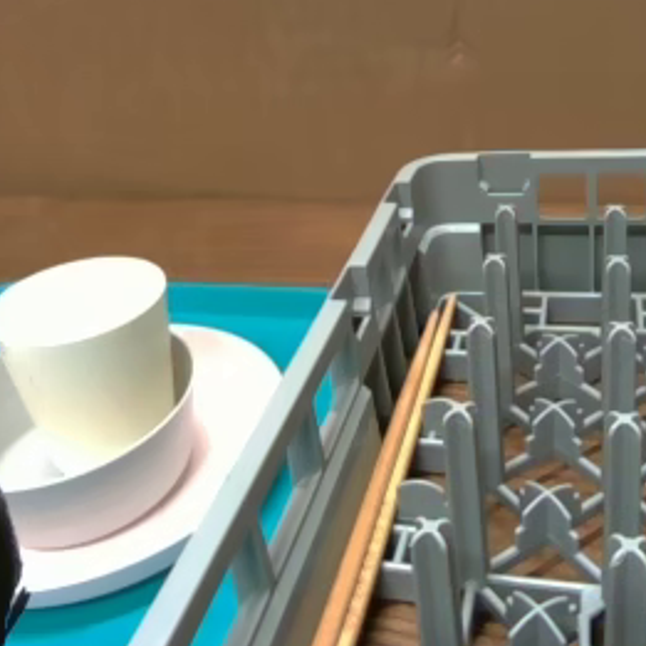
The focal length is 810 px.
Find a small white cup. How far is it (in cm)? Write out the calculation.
Pixel: (80, 320)
Edge pixels: (17, 392), (166, 320)
Span in pixels = sqrt((166 - 17)^2 + (392 - 320)^2) = 165 px
Real span ≈ 7.1 cm
Depth = focal length * real span / span in pixels = 810 * 7.1 / 165 = 34.9 cm
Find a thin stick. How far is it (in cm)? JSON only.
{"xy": [436, 327], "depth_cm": 43.6}
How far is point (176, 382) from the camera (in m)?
0.38
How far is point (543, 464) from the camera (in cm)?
35.1
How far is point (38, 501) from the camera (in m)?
0.31
